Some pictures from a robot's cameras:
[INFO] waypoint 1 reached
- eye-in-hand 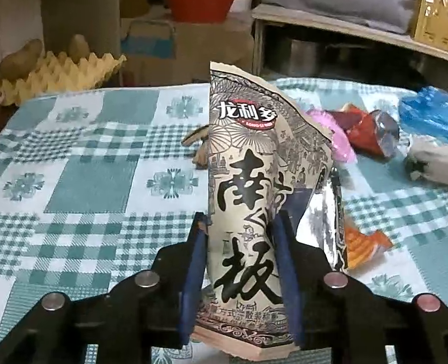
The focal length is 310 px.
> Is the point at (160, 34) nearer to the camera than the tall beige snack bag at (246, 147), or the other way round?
The tall beige snack bag at (246, 147).
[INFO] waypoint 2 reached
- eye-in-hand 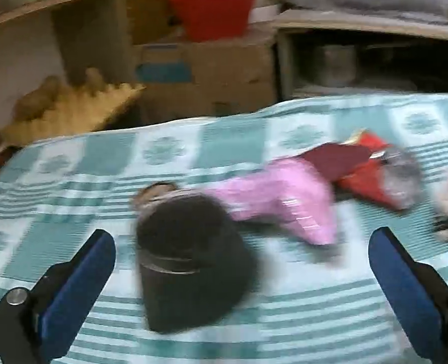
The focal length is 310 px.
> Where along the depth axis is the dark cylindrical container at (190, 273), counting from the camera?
Roughly 5.8 inches.
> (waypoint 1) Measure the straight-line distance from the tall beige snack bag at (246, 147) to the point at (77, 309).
Roughly 3.4 inches.
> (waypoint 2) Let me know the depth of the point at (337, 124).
Roughly 13.9 inches.
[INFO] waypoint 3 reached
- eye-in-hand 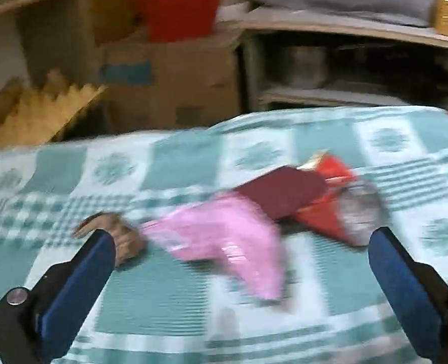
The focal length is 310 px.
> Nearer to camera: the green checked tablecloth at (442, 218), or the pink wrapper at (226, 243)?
The pink wrapper.
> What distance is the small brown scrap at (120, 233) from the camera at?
Roughly 8.8 inches.
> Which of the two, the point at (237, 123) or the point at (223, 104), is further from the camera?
The point at (223, 104).
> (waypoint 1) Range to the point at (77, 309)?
Roughly 2.9 inches.
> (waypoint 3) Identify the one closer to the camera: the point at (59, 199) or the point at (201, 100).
The point at (59, 199).
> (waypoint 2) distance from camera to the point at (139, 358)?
Roughly 6.7 inches.
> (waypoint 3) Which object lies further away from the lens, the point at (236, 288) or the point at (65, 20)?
The point at (65, 20).
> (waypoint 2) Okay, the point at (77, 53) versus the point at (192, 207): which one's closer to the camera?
The point at (192, 207).
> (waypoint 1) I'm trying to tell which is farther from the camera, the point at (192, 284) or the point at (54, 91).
The point at (54, 91).
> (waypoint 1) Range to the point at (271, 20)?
Roughly 28.8 inches.
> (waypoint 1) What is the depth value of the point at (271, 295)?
Roughly 4.4 inches.
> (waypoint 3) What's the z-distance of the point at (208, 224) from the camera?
Roughly 7.8 inches.
